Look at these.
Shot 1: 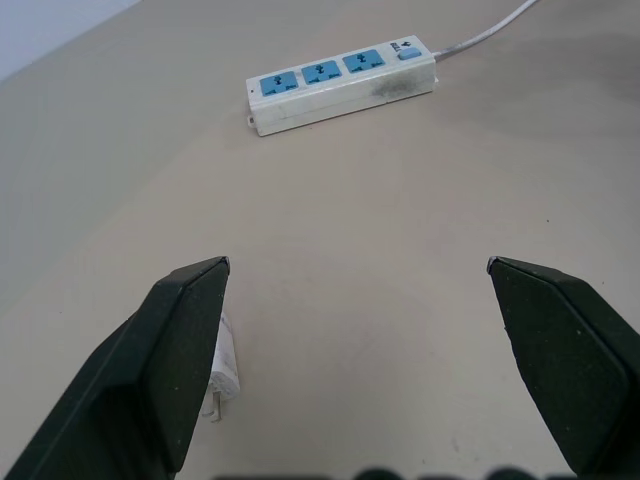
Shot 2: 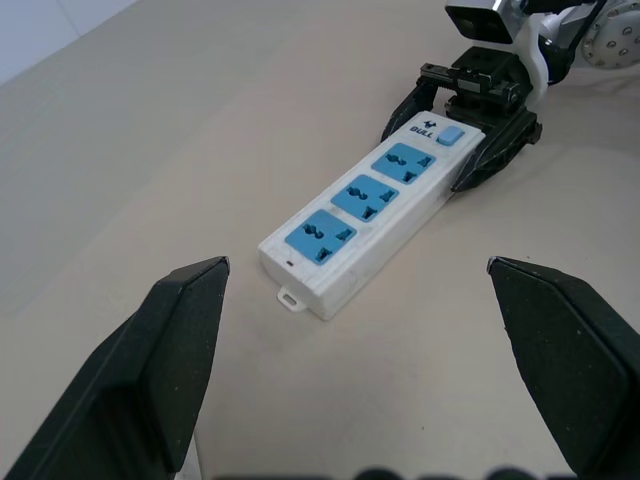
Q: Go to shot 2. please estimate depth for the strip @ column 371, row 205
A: 25.6 cm
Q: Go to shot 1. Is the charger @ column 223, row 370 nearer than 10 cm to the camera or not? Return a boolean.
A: false
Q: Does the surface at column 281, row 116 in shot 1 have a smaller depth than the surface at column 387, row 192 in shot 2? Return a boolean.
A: false
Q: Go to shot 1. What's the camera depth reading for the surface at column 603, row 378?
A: 6.2 cm
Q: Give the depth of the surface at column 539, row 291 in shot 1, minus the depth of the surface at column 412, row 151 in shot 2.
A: -20.2 cm
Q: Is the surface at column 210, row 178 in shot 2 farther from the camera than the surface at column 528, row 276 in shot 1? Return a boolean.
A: true
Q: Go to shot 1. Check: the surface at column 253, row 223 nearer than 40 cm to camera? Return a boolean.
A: true
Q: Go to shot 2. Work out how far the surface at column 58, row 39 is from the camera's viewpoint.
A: 58.5 cm
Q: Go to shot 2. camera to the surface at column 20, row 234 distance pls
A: 34.6 cm
